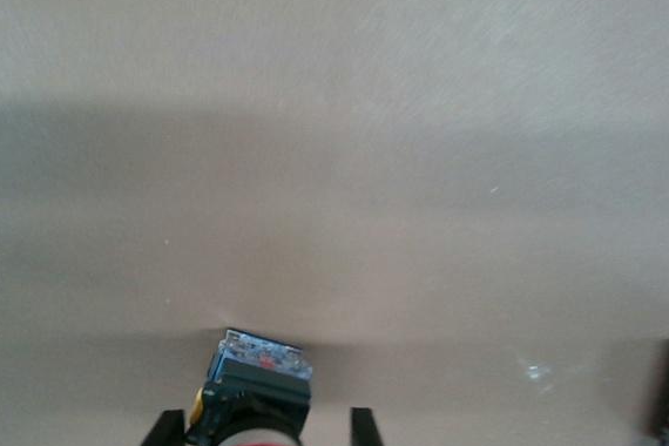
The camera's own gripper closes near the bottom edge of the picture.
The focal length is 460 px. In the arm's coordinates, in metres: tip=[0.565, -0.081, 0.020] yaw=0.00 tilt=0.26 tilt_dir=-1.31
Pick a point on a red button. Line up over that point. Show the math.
Red button: at (256, 437)
Going straight down, the gripper lands at: (267, 382)
Gap right in the picture ≈ -0.003 m
Gap up in the picture ≈ 0.025 m (measured parallel to the ground, though from here the point appears below the landing spot)
Picture right, in the arm's axes = (cos(yaw), sin(yaw)) = (cos(0.00), sin(0.00)) = (1.000, 0.000)
Picture up, in the arm's axes = (-sin(yaw), cos(yaw)) = (0.000, 1.000)
Move = gap right × picture right + gap up × picture up = -0.003 × (1.000, 0.000) + 0.025 × (0.000, 1.000) = (-0.003, 0.025) m
Target = tip + move = (0.565, -0.081) + (-0.003, 0.025) = (0.562, -0.056) m
Length of the move = √((-0.003)² + 0.025²) = 0.025 m
Lined up to begin with (within 0.02 m)? 0.025 ≥ 0.02, so no
